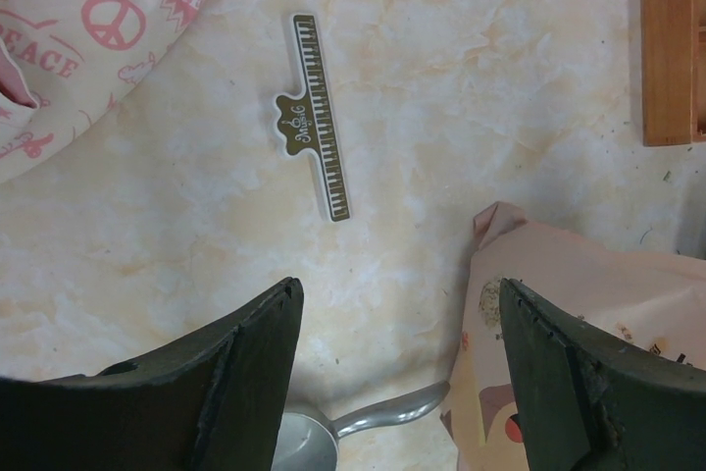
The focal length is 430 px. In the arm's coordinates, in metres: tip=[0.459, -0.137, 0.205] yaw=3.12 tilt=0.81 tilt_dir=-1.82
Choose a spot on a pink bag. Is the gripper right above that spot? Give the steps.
Pink bag: at (71, 51)
Spot straight below the gripper: (344, 239)
Offset right in the image ≈ -0.155 m
Offset up in the image ≈ 0.113 m
Image right, in the arm's axes = (cos(yaw), sin(yaw)) = (cos(3.12), sin(3.12)) = (-1.000, 0.022)
Image up, in the arm's axes = (-sin(yaw), cos(yaw)) = (-0.022, -1.000)
Move = offset right · image right + offset up · image up = -0.155 · (-1.000, 0.022) + 0.113 · (-0.022, -1.000) = (0.153, -0.116) m
Target = tip + move = (0.459, -0.137) + (0.153, -0.116) = (0.612, -0.253) m
Length of the move = √(0.153² + (-0.116)²) = 0.192 m
Lined up (within 0.02 m)? 0.192 ≥ 0.02, so no
